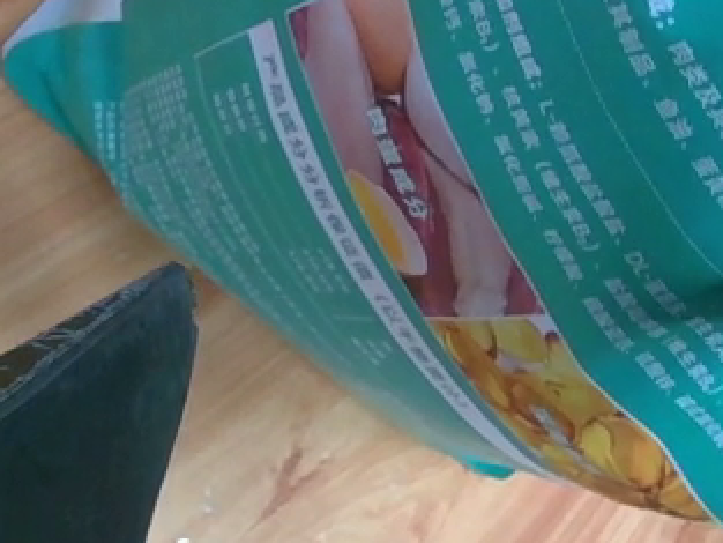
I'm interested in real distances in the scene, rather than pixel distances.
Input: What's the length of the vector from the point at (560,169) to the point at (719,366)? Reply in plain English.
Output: 41 mm
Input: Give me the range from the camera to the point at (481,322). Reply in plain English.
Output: I'd estimate 177 mm.
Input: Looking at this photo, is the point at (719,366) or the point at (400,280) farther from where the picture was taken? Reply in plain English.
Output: Looks like the point at (400,280).
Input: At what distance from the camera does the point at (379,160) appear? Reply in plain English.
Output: Roughly 171 mm from the viewpoint.
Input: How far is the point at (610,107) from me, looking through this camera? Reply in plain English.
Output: About 134 mm.
